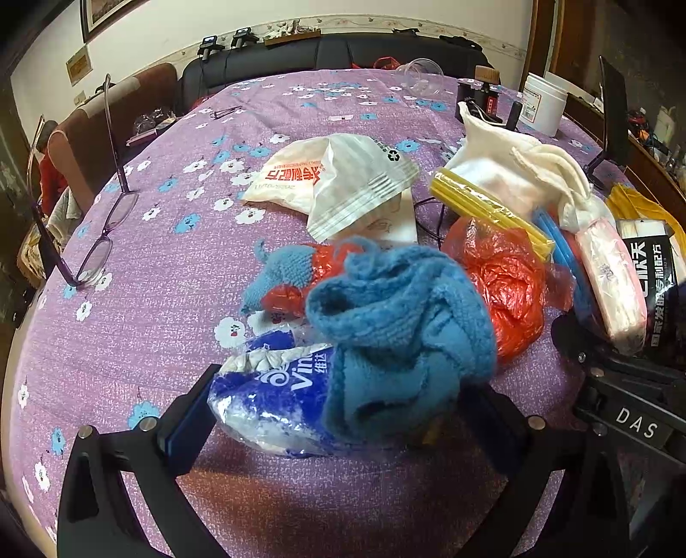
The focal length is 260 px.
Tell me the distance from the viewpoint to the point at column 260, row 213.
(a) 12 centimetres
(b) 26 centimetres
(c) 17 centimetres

c

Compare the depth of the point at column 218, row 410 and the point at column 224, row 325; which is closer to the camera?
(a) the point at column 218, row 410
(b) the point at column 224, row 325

a

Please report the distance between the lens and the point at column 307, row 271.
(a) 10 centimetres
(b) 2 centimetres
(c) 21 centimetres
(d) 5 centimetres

a

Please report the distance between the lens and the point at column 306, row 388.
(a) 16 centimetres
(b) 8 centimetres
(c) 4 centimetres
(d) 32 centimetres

b

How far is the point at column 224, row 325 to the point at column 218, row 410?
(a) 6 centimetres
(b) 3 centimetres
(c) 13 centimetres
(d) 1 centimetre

a

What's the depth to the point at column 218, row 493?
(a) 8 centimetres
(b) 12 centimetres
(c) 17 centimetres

a

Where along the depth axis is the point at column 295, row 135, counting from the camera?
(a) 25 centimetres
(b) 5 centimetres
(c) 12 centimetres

a

